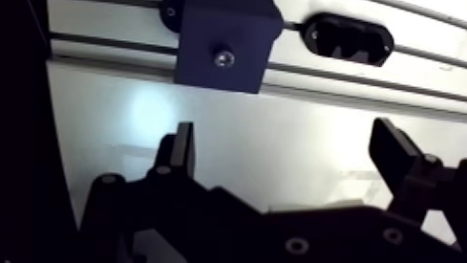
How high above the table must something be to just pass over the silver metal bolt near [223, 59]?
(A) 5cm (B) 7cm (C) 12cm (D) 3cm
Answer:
B
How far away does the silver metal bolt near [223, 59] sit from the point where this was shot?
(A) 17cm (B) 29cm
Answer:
B
